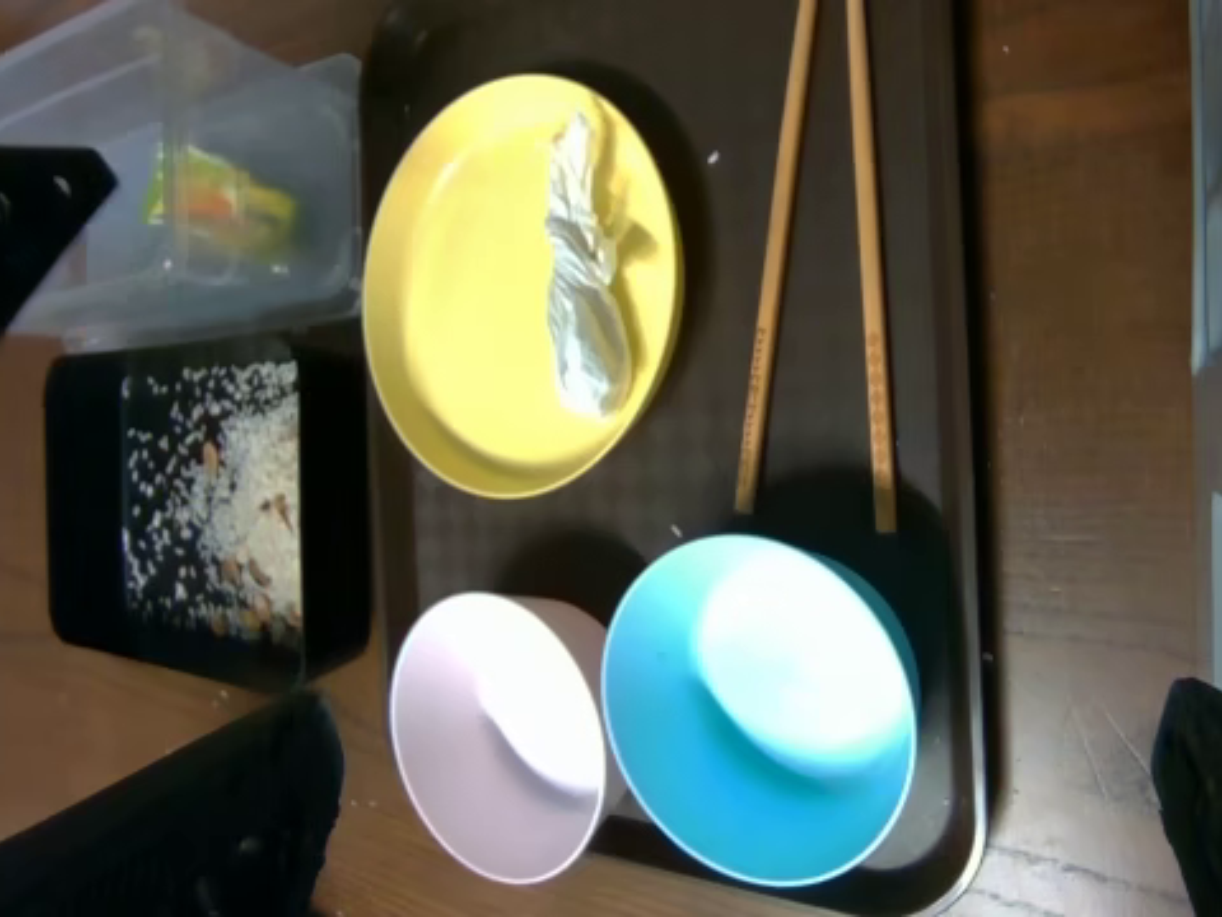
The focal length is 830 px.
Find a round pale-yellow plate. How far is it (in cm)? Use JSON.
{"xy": [459, 258], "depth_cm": 39.9}
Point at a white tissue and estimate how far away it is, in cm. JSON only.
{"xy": [581, 309], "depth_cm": 33.6}
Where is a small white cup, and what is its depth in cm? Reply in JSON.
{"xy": [515, 788], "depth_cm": 38.1}
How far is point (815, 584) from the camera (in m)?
0.306
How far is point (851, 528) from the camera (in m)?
0.309
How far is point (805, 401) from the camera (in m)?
0.317
